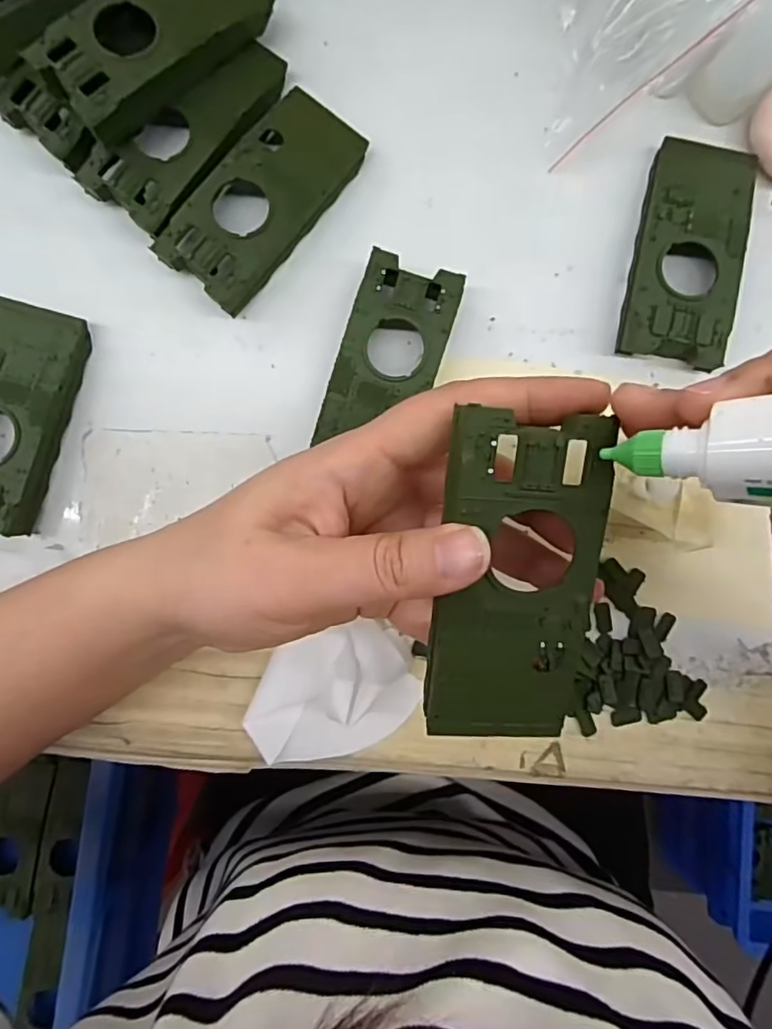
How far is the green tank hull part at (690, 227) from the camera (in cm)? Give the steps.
Edge pixels: (712, 145), (668, 359)
True size ~ 10.3 cm
Size in the image = sqrt((712 - 668)**2 + (359 - 145)**2) = 218 px
Focal length ~ 580 px
Distance = focal length * true size / size in the image = 580 * 10.3 / 218 = 27.4 cm
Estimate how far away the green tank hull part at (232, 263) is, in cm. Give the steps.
Edge pixels: (333, 114), (197, 278)
True size ~ 10.1 cm
Size in the image = sqrt((333 - 197)**2 + (278 - 114)**2) = 213 px
Distance = focal length * true size / size in the image = 580 * 10.1 / 213 = 27.5 cm
